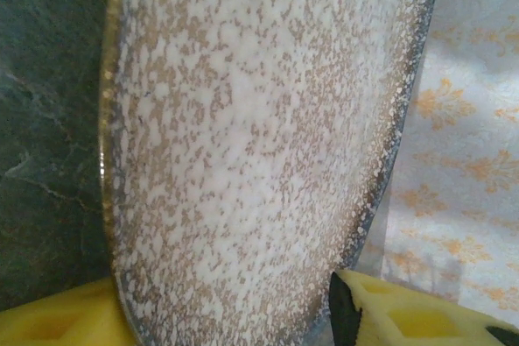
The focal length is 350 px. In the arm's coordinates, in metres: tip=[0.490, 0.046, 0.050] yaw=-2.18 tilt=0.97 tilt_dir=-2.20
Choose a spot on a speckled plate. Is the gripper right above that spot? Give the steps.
Speckled plate: at (259, 69)
Going straight down, the gripper lands at: (187, 262)
Error right in the picture: about 0.044 m
Error up in the picture: about 0.048 m
Picture right, in the arm's axes = (cos(yaw), sin(yaw)) = (cos(-2.18), sin(-2.18)) = (-0.572, -0.820)
Picture up, in the arm's axes = (-sin(yaw), cos(yaw)) = (0.820, -0.572)
Move = error right * picture right + error up * picture up = 0.044 * (-0.572, -0.820) + 0.048 * (0.820, -0.572) = (0.014, -0.064) m
Goal = tip + move = (0.490, 0.046) + (0.014, -0.064) = (0.504, -0.018) m
Distance to move = sqrt(0.014^2 + (-0.064)^2) = 0.066 m
Lined up (within 0.02 m)? 0.066 >= 0.02, so no
